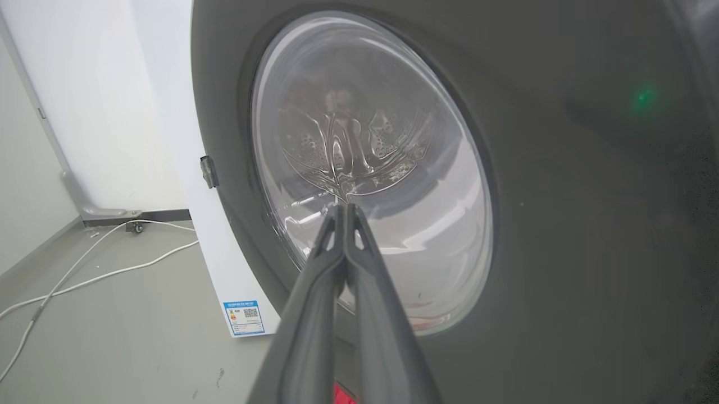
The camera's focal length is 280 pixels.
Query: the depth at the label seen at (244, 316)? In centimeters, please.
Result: The label seen at (244, 316) sits about 59.5 cm away.
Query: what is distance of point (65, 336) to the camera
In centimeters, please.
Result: It's 65.6 cm away.
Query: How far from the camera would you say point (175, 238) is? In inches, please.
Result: About 40.3 in.
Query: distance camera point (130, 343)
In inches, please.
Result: Its depth is about 25.4 in.
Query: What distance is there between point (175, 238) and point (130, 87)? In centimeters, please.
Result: Best guess: 53.4 cm.
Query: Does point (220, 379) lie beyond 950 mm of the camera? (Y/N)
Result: N
